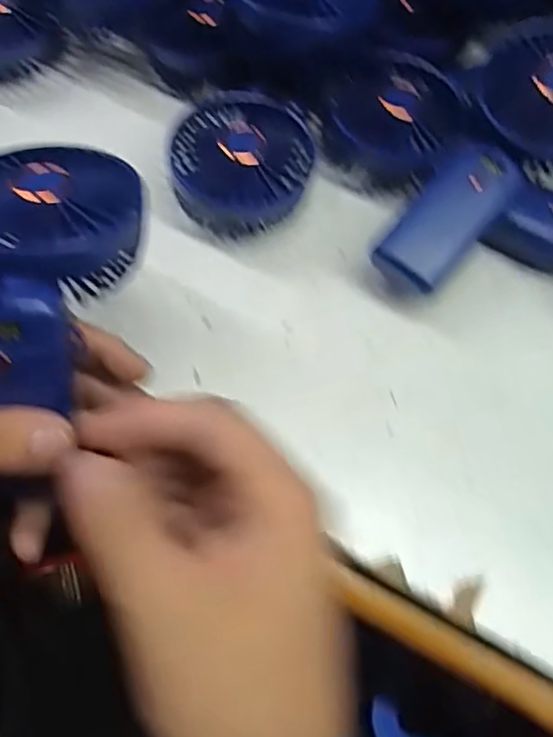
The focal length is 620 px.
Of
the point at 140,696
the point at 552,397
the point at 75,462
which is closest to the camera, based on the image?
the point at 140,696

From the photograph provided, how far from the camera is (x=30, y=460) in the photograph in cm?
23.0

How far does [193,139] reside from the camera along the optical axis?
34.6 centimetres

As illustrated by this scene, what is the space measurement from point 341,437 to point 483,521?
80 mm

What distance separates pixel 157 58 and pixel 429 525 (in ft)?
1.066

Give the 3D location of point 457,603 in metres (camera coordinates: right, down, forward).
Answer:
(0.084, 0.108, 0.324)

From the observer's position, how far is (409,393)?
354 millimetres

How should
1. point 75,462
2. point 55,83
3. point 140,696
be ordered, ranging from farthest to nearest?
point 55,83 → point 75,462 → point 140,696

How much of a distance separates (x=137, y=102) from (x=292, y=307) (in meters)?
0.184

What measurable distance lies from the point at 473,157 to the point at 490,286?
78 millimetres

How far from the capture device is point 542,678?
328mm

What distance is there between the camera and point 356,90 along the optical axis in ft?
1.288

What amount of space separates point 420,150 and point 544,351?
0.136 metres

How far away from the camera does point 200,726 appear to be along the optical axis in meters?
0.183

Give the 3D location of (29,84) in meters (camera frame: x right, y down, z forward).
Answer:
(-0.174, -0.200, 0.399)

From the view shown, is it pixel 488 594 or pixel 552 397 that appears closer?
pixel 488 594

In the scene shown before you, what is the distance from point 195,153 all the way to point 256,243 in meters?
0.066

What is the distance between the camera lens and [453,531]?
0.336 meters

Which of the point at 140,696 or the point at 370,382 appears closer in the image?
the point at 140,696

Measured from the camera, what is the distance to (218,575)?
193mm

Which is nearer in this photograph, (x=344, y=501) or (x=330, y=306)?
(x=344, y=501)

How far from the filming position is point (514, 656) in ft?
1.062

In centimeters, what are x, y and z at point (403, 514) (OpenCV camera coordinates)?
(6.2, 7.0, 33.5)
